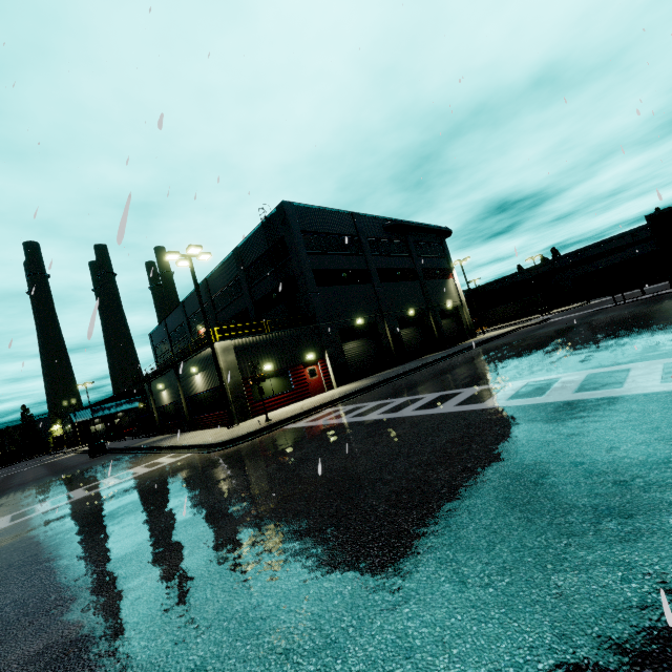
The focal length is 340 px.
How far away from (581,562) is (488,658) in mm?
1123

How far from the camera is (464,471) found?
483 cm

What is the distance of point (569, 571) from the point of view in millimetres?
2547

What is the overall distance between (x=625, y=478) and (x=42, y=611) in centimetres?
717

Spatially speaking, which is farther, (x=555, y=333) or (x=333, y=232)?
(x=333, y=232)

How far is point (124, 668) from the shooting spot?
2893 mm

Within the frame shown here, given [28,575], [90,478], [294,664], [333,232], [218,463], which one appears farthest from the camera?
[333,232]

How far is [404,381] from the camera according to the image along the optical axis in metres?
18.6

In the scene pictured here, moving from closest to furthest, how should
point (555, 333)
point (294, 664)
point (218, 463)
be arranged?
point (294, 664), point (218, 463), point (555, 333)

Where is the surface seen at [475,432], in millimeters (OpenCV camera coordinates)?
(2677, 1849, 6465)

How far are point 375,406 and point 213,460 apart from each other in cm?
608

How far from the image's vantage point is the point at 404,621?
2533 millimetres

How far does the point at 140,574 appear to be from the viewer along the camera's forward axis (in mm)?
4562

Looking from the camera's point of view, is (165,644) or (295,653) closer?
(295,653)

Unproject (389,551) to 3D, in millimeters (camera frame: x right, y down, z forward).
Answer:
(545, 2219, 3455)

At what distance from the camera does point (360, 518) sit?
14.3 ft

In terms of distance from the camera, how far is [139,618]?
11.6ft

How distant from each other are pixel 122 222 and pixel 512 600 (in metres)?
3.38

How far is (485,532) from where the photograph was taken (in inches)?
130

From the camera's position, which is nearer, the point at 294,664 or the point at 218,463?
the point at 294,664

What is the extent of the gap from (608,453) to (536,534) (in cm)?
194

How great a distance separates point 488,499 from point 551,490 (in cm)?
66

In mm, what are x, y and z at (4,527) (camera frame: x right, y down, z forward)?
(-10291, 5953, 10438)
